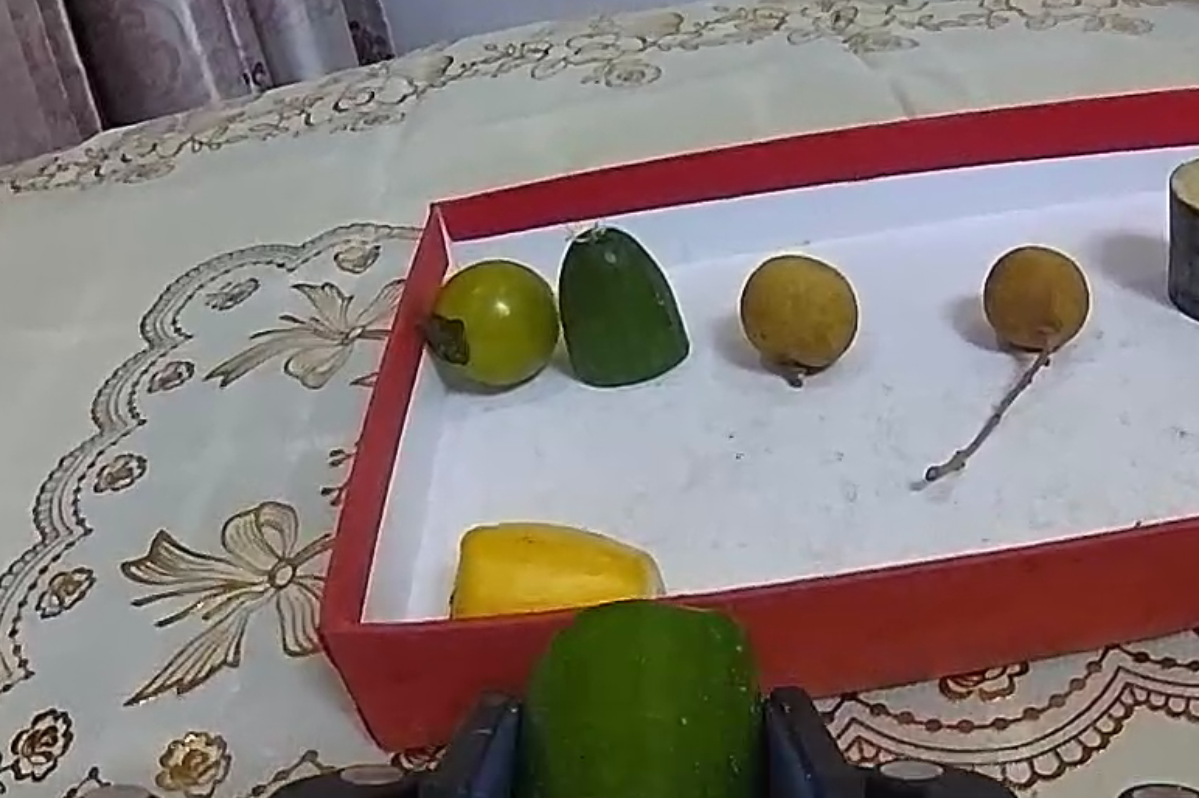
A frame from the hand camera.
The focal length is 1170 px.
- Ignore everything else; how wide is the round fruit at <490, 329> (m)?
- Probably around 0.036 m.
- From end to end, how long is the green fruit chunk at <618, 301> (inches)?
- I'd say 1.6 in.
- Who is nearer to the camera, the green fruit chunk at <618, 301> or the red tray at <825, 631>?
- Pretty sure it's the red tray.
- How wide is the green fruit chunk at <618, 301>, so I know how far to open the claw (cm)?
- Roughly 2.9 cm.
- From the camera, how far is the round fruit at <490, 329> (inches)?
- About 11.9 in.
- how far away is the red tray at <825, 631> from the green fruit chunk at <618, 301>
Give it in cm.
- That's roughly 12.3 cm.
